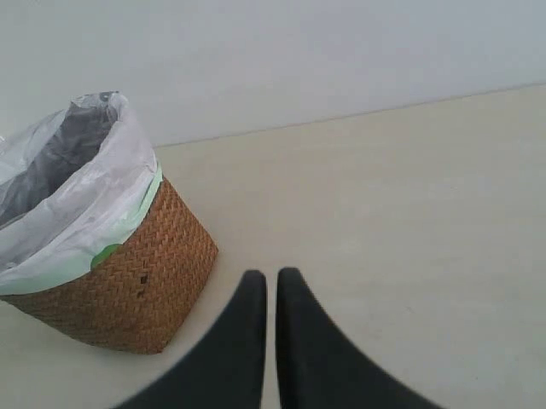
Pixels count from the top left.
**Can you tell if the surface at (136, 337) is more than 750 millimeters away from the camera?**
no

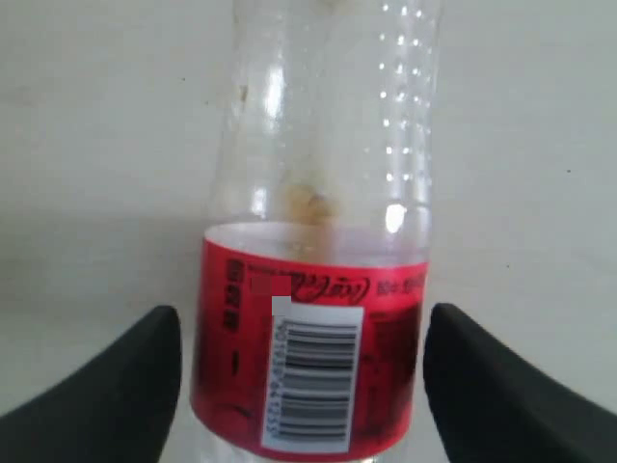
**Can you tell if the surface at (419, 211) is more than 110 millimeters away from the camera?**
yes

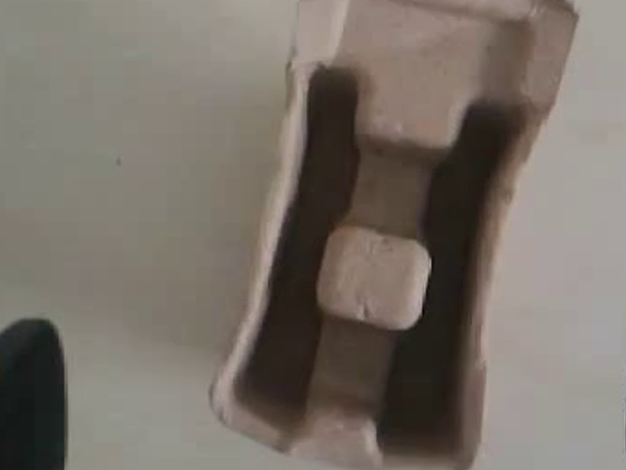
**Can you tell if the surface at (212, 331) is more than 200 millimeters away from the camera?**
yes

